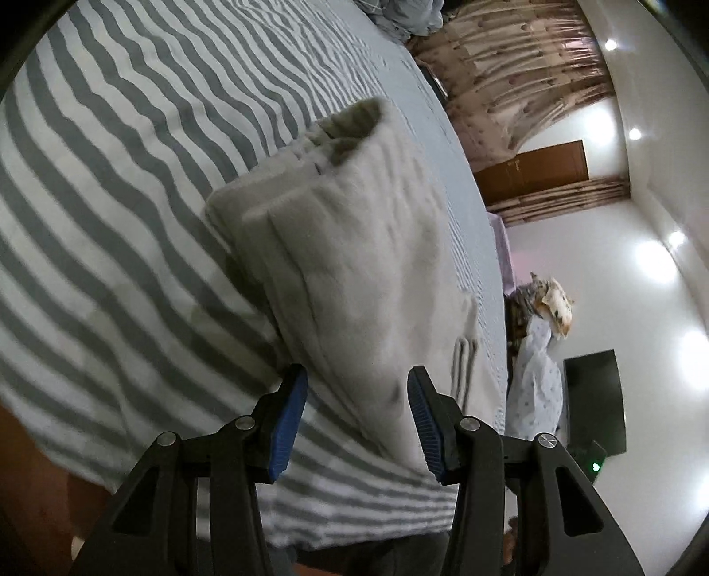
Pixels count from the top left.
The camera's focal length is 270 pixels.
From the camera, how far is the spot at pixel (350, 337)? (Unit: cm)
About 11.4 cm
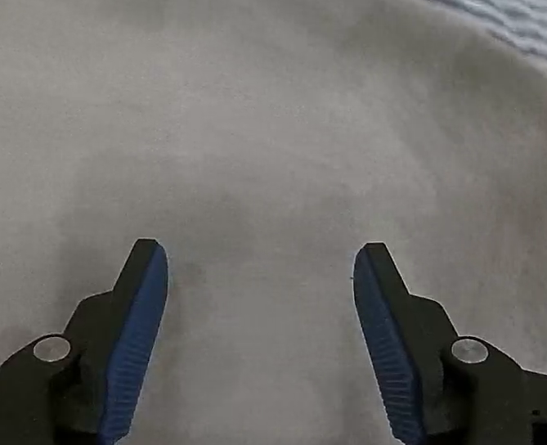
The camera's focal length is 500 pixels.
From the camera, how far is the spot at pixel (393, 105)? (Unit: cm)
About 21.6 cm
